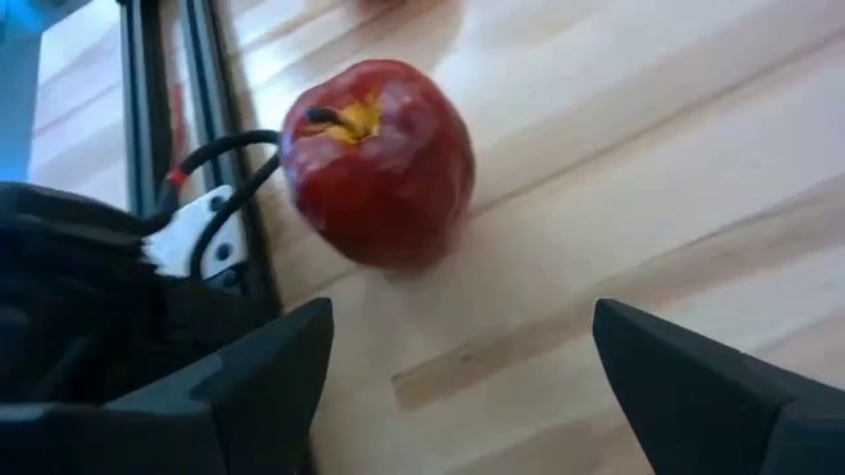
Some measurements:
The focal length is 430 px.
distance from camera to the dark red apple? about 13.9 centimetres
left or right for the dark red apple left
